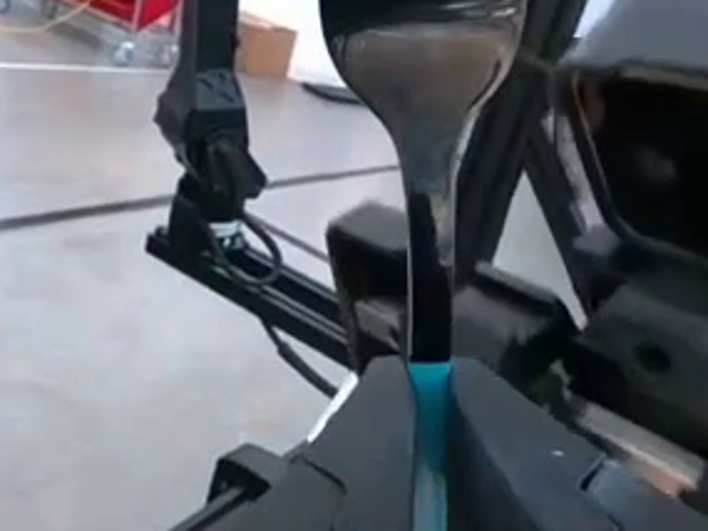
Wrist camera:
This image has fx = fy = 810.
Please tell me whether the surface at x=222, y=442 or the surface at x=95, y=150 is farther from the camera.
Answer:
The surface at x=95, y=150.
Please tell me whether the surface at x=50, y=83 or the surface at x=48, y=502 is farther from the camera.
Answer:
The surface at x=50, y=83.
Please tell me whether the surface at x=135, y=527 or the surface at x=85, y=346 is farther from the camera.
Answer:
The surface at x=85, y=346.
How far off is the surface at x=95, y=150 from the surface at x=50, y=83?
Answer:
0.96m.
